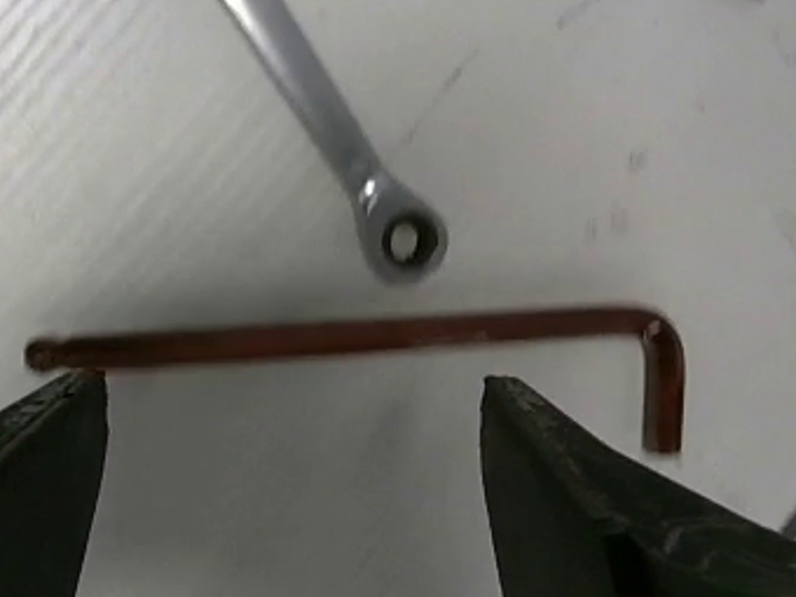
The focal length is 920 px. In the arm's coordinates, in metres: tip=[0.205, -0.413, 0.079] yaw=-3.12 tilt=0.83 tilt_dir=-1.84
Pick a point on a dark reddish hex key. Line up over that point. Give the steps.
Dark reddish hex key: at (366, 342)
Where the gripper would land: (223, 343)
Error right in the picture ≈ 0.033 m
Error up in the picture ≈ -0.001 m
Picture right, in the arm's axes = (cos(yaw), sin(yaw)) = (cos(-3.12), sin(-3.12)) = (-1.000, -0.022)
Picture up, in the arm's axes = (-sin(yaw), cos(yaw)) = (0.022, -1.000)
Move = error right × picture right + error up × picture up = 0.033 × (-1.000, -0.022) + (-0.001) × (0.022, -1.000) = (-0.033, 0.000) m
New position = tip + move = (0.205, -0.413) + (-0.033, 0.000) = (0.172, -0.413) m
Length of the move = √((-0.033)² + 0.000²) = 0.033 m
Lined up before the move (within 0.02 m)? 0.033 ≥ 0.02, so no
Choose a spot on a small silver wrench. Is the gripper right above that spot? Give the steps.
Small silver wrench: at (258, 3)
Where the gripper would land: (223, 343)
Error right in the picture ≈ 0.009 m
Error up in the picture ≈ 0.075 m
Picture right, in the arm's axes = (cos(yaw), sin(yaw)) = (cos(-3.12), sin(-3.12)) = (-1.000, -0.022)
Picture up, in the arm's axes = (-sin(yaw), cos(yaw)) = (0.022, -1.000)
Move = error right × picture right + error up × picture up = 0.009 × (-1.000, -0.022) + 0.075 × (0.022, -1.000) = (-0.007, -0.075) m
New position = tip + move = (0.205, -0.413) + (-0.007, -0.075) = (0.198, -0.488) m
Length of the move = √((-0.007)² + (-0.075)²) = 0.075 m
Lined up (within 0.02 m)? 0.075 ≥ 0.02, so no
